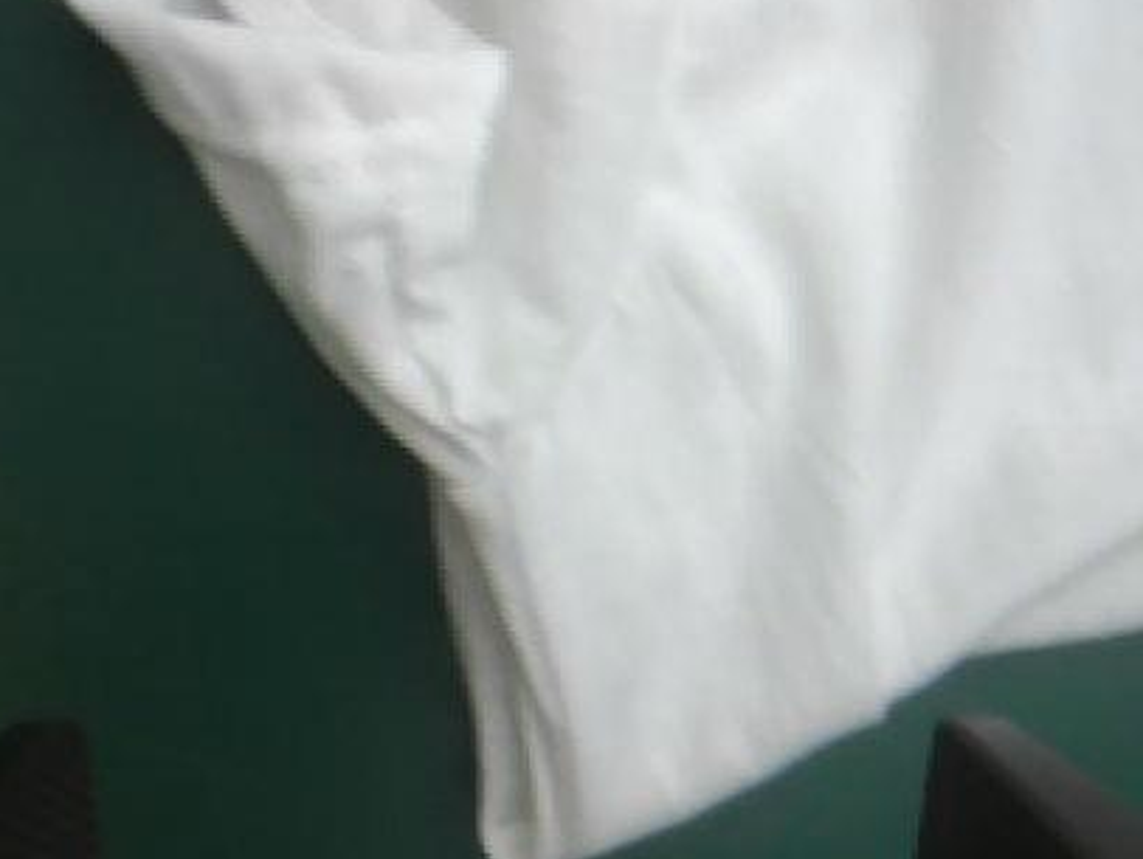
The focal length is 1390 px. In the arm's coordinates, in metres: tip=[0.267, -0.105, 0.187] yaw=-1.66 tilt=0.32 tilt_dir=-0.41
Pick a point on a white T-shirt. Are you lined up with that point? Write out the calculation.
White T-shirt: at (862, 260)
Where the gripper would land: (442, 606)
Error right in the image ≈ 0.069 m
Error up in the image ≈ 0.054 m
Image right, in the arm's axes = (cos(yaw), sin(yaw)) = (cos(-1.66), sin(-1.66)) = (-0.089, -0.996)
Image up, in the arm's axes = (-sin(yaw), cos(yaw)) = (0.996, -0.089)
Move = error right * image right + error up * image up = 0.069 * (-0.089, -0.996) + 0.054 * (0.996, -0.089) = (0.048, -0.074) m
Target = tip + move = (0.267, -0.105) + (0.048, -0.074) = (0.315, -0.179) m
Length of the move = sqrt(0.048^2 + (-0.074)^2) = 0.088 m
Lined up (within 0.02 m)? 0.088 >= 0.02, so no
